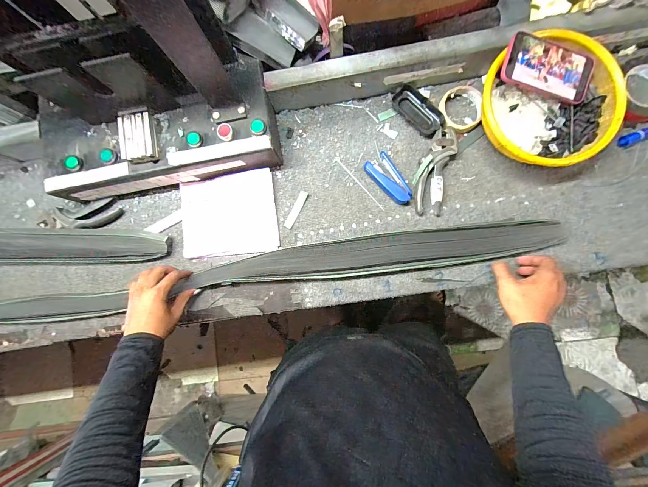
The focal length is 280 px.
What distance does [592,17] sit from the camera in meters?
0.48

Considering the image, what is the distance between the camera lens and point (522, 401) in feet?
1.28

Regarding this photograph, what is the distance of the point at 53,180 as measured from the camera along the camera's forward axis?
1.678 ft

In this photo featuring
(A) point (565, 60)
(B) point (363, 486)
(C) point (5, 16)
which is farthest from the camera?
(A) point (565, 60)

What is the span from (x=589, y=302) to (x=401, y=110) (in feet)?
4.85

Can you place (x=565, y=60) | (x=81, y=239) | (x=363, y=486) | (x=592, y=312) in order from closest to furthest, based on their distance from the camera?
1. (x=363, y=486)
2. (x=565, y=60)
3. (x=81, y=239)
4. (x=592, y=312)

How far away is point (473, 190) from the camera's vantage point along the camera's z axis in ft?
1.83

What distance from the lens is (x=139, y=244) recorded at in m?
0.59

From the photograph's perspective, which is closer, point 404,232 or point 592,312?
point 404,232

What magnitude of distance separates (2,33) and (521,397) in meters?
0.86

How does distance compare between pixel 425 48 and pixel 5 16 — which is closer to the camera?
pixel 5 16

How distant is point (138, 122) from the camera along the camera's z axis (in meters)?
0.51

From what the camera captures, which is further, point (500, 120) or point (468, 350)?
point (468, 350)

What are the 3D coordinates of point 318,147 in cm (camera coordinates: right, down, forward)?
(-1.1, -20.3, 58.7)

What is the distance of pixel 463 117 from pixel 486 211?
19.6 cm

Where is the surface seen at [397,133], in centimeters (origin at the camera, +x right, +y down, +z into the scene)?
(15.2, -22.7, 57.5)

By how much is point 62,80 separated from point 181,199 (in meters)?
0.26

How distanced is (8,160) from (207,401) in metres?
1.11

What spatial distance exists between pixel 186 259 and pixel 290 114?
378 millimetres

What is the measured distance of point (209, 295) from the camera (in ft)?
1.86

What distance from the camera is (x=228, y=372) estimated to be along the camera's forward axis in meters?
1.44

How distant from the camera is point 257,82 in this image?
20.46 inches

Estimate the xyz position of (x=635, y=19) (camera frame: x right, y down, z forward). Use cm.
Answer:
(54.0, -38.7, 48.1)
